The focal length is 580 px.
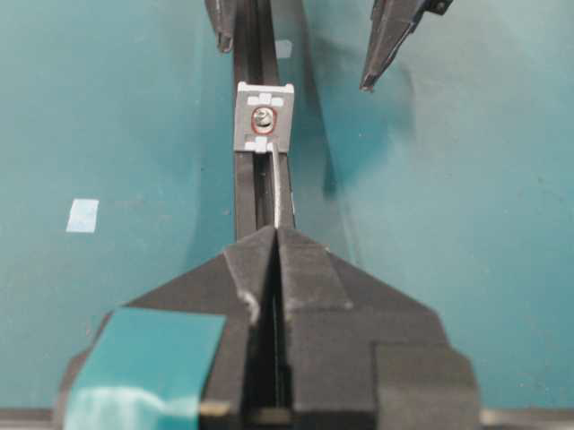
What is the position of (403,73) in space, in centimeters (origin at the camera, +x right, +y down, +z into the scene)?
(6.7, -8.4, 32.8)

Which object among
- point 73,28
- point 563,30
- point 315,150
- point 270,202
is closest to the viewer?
point 270,202

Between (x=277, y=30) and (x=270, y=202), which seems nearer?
(x=270, y=202)

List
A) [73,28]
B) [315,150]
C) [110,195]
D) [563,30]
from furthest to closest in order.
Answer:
[563,30], [73,28], [315,150], [110,195]

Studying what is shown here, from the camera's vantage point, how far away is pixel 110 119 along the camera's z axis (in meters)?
0.281

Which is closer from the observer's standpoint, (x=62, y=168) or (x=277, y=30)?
(x=62, y=168)

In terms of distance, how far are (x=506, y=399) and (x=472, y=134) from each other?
0.473 feet

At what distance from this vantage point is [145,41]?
0.330 meters

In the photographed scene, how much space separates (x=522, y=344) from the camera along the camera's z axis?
0.211 m

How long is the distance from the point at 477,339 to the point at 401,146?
0.356 ft

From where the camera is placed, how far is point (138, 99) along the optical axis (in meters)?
0.293

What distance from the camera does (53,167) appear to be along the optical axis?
10.06 inches

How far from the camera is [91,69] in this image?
308 millimetres

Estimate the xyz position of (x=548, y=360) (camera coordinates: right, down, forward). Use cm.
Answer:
(9.5, 4.9, 20.8)

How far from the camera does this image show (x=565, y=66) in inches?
13.62

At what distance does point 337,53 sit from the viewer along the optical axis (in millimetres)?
338

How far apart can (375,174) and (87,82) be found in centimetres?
15.5

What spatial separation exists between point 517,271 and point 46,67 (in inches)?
9.91

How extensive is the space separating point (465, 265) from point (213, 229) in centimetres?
10.3

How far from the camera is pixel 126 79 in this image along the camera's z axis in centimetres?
30.5

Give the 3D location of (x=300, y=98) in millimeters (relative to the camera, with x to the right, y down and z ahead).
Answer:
(9, -66, 304)

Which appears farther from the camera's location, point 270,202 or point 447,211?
point 447,211

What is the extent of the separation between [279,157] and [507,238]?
10.6 cm
